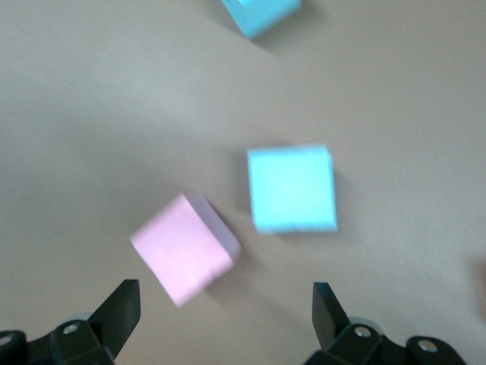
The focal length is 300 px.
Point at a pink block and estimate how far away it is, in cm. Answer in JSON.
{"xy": [184, 248], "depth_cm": 23.6}
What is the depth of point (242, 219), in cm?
29.0
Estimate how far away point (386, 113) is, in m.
0.275
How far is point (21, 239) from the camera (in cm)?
31.7
